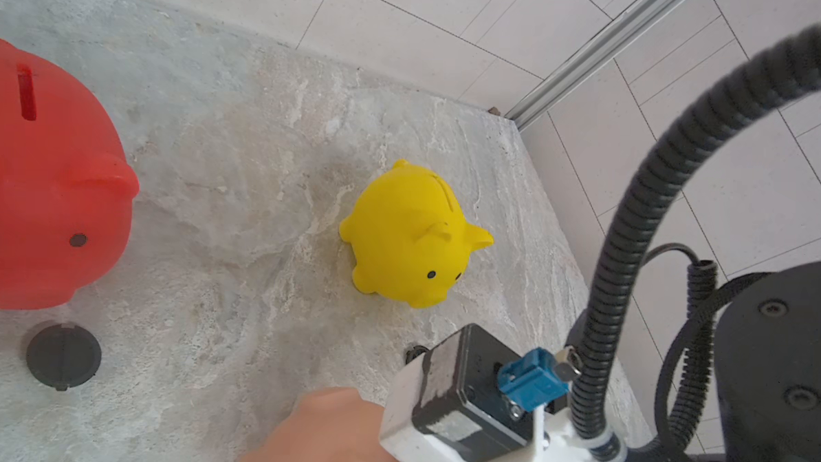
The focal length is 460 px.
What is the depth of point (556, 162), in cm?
81.6
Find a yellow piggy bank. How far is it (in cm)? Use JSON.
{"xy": [407, 231], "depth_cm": 37.3}
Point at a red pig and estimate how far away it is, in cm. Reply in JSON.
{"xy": [3, 177], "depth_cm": 19.3}
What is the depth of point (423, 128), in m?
0.599
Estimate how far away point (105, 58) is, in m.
0.347
